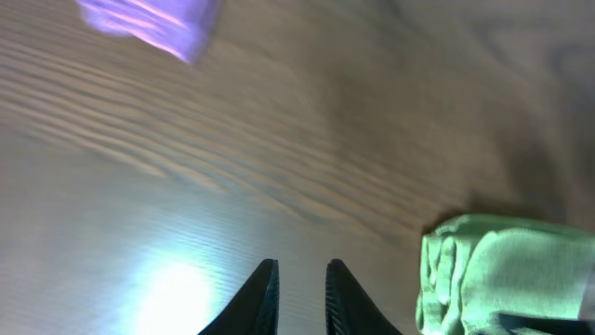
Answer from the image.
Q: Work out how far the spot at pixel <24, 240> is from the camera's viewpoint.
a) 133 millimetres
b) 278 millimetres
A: b)
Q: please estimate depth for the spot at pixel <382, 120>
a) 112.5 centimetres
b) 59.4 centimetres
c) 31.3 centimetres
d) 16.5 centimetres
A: c)
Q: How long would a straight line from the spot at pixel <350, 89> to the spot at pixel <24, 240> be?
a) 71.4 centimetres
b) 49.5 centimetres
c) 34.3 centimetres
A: c)
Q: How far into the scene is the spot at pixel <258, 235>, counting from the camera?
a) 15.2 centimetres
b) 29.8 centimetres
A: b)
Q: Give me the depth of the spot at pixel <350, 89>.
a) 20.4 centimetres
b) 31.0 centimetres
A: b)
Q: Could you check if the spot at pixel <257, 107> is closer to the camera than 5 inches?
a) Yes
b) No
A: b)
